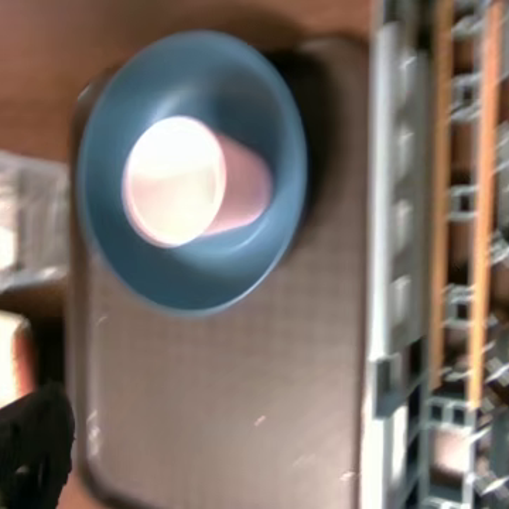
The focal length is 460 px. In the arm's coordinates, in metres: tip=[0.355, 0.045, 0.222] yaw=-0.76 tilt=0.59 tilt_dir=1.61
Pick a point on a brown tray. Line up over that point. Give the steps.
Brown tray: at (218, 396)
Spot straight below the gripper: (436, 300)
Gap right in the image ≈ -0.178 m
Gap up in the image ≈ -0.095 m
Image right, in the arm's axes = (cos(yaw), sin(yaw)) = (cos(-0.76), sin(-0.76)) = (0.725, -0.689)
Image up, in the arm's axes = (-sin(yaw), cos(yaw)) = (0.689, 0.725)
Move = gap right × image right + gap up × image up = -0.178 × (0.725, -0.689) + (-0.095) × (0.689, 0.725) = (-0.195, 0.054) m
Goal = tip + move = (0.355, 0.045) + (-0.195, 0.054) = (0.160, 0.099) m
Distance to move = √((-0.195)² + 0.054²) = 0.202 m
Lined up to begin with (within 0.02 m)? 0.202 ≥ 0.02, so no
